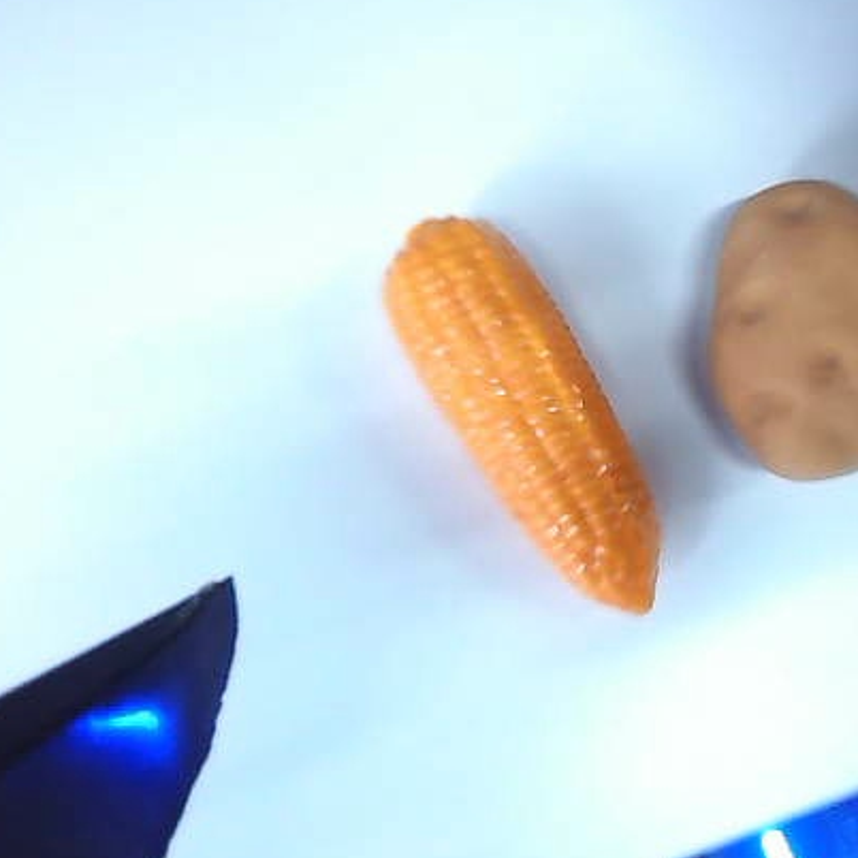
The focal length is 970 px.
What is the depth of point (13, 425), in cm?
34.3
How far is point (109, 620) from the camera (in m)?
0.331
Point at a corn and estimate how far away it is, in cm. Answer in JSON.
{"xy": [489, 342], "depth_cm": 27.9}
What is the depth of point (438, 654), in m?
0.324
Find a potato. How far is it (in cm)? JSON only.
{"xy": [824, 295], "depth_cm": 26.9}
